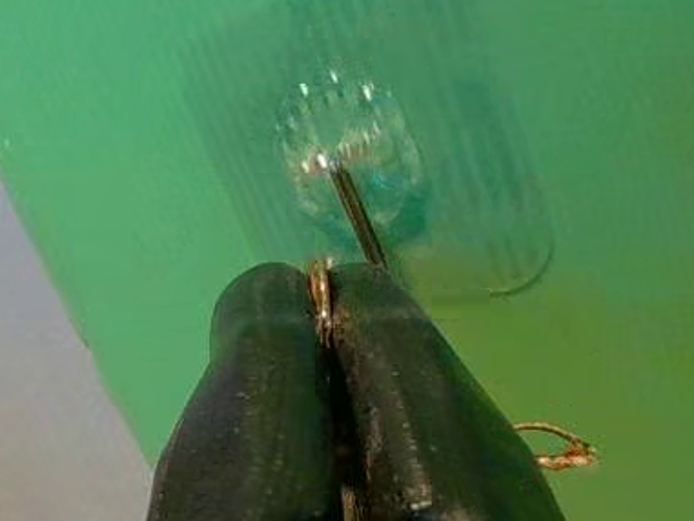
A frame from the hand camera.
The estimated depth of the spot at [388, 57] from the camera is 12.0 cm.
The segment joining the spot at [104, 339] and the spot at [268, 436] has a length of 14.7 cm.
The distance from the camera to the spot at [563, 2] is 10.5 cm.
